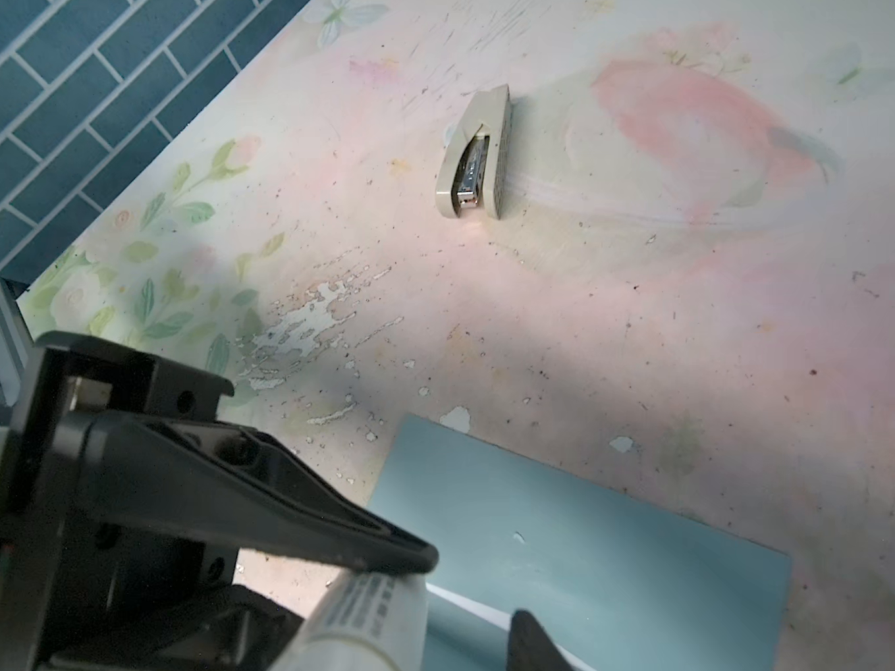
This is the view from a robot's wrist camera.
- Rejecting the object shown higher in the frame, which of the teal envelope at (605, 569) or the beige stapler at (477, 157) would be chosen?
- the teal envelope
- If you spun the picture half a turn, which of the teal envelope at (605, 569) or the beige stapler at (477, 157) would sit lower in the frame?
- the beige stapler
